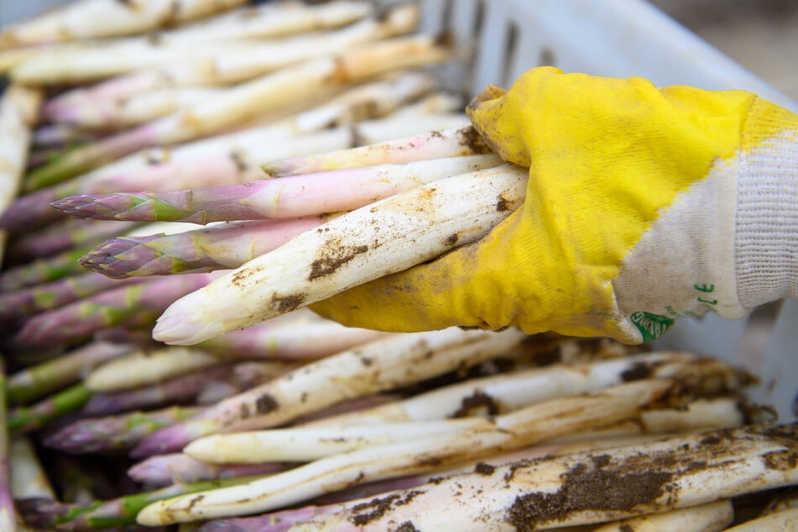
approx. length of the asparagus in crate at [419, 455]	24.1 cm
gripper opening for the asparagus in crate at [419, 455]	1.3 cm
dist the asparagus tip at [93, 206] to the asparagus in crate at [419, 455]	17.7 cm
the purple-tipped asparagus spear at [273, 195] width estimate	1.3 cm
